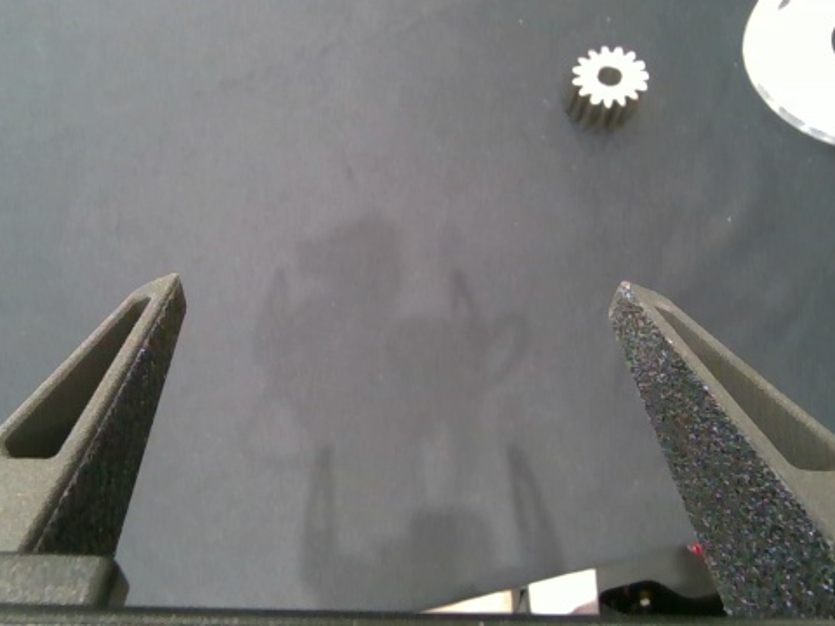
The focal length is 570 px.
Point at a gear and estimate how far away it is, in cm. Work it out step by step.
Position in the image: (607, 72)
Edges: (602, 127), (613, 51)
Size in pixels = √((613 - 602)² + (127 - 51)²) = 77 px
Real size ≈ 4.4 cm
Depth = focal length × real size / size in pixels = 570 × 4.4 / 77 = 32.6 cm
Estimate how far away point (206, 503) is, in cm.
31.4
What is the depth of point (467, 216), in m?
0.34
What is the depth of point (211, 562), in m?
0.30
